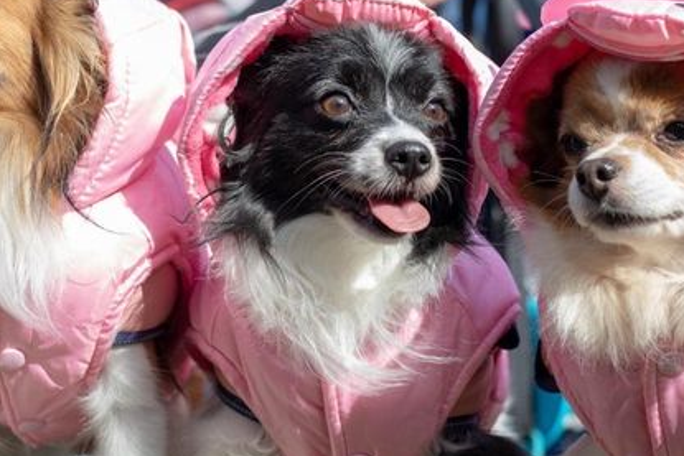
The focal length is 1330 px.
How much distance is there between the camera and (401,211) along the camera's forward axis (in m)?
2.66

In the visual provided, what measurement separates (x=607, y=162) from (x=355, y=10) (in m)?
0.67

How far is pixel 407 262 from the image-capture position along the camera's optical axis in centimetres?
280

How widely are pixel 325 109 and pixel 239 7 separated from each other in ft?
4.66

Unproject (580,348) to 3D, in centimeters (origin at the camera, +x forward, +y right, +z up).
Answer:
(259, 45, -23)

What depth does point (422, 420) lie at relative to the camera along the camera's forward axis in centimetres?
281

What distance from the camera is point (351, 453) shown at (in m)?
2.80

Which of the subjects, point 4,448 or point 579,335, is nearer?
point 579,335

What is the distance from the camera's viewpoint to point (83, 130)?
287 centimetres

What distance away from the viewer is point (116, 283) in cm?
280

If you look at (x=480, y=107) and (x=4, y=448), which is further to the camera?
(x=4, y=448)

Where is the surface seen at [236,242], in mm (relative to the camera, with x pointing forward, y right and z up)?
(2788, -221, -31)

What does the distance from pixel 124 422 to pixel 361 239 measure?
667 mm

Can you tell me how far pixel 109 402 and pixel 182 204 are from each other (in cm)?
48

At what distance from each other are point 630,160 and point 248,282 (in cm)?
82

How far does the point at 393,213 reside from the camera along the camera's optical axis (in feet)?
8.70

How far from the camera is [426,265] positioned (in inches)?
110

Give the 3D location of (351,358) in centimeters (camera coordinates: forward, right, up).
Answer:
(276, 2, -27)

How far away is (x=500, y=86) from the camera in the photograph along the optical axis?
102 inches

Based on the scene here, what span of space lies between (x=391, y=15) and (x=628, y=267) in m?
0.72

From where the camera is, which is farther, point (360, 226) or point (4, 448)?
point (4, 448)
